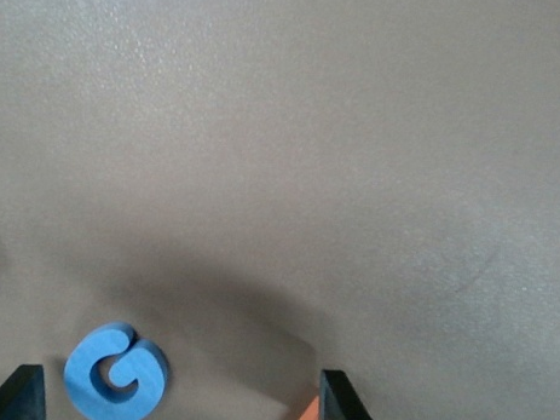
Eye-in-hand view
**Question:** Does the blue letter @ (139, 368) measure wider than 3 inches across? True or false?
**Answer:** False.

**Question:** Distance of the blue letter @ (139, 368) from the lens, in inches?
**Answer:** Roughly 5.9 inches.

